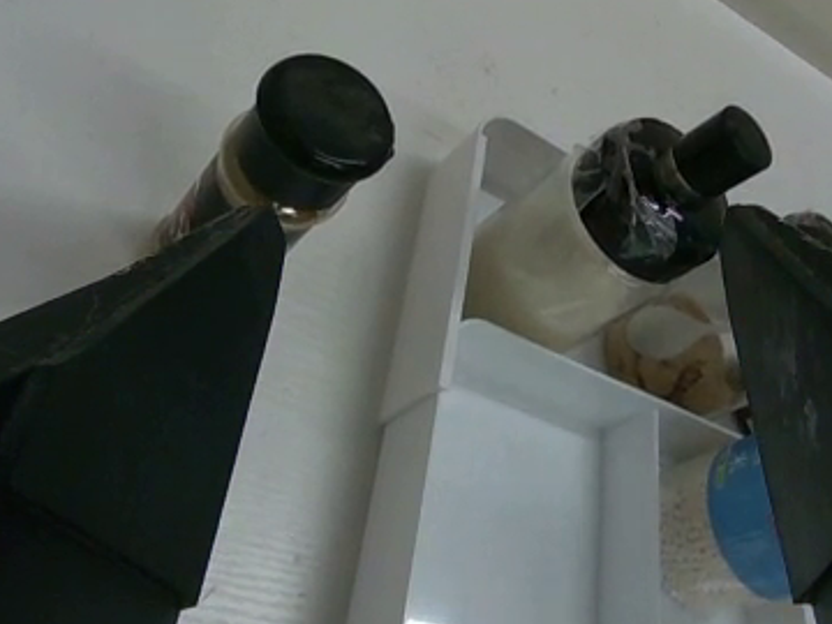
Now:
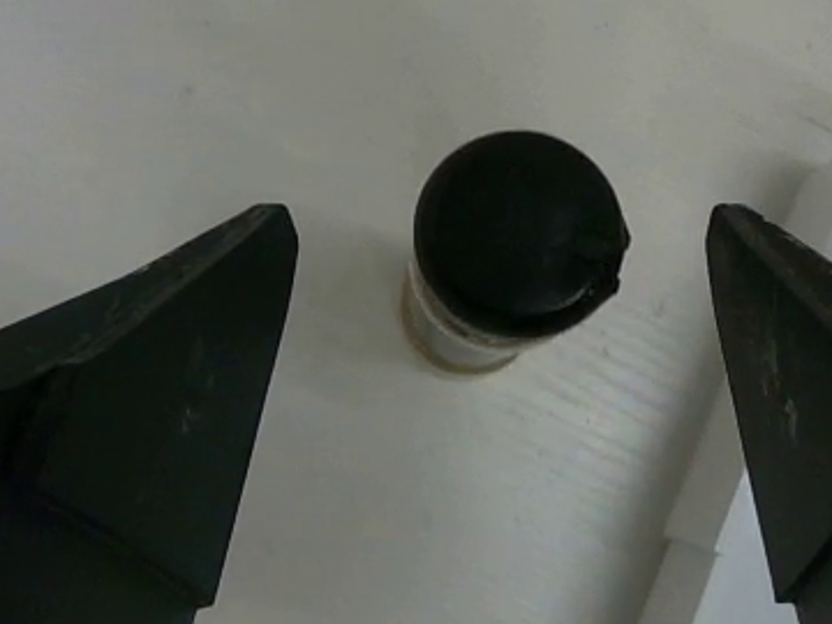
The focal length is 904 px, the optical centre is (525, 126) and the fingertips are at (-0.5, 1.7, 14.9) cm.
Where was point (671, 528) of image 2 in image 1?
[384, 413]
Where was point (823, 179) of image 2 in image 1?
[445, 168]
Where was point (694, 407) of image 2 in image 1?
[382, 318]
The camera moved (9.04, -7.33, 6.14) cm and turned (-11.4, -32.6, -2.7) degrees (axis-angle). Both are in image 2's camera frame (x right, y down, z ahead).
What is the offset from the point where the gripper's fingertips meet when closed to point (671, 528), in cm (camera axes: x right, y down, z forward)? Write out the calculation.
Same point in image 1: (384, 413)
Lens distortion: small
With the camera's turn undone = (384, 413) rotated by (11.4, 32.6, 2.7) degrees = (909, 239)
Shift in y = 239 - 528 = -289 px
Pixels from centre = 239 - 126 = 113 px
Depth = (focal length · move down - pixels from centre · move ahead) / shift = (904 · (-7.33) - 113 · 6.14) / (-289) = (-6626.32 - 693.82) / (-289) = -7320.14 / (-289) = 25.3 cm
Right of the camera = (x - centre x) · depth / focal length = (671 - 525) · 25.3 / 904 = 4.1 cm
Down from the camera = (y - centre y) · depth / focal length = (528 - 126) · 25.3 / 904 = 11.3 cm
From the fingertips = (right, down, depth) - fingertips = (4.1, 11.3, 25.3) - (-0.5, 1.7, 14.9) = (4.6, 9.6, 10.4) cm
Between the fingers? no
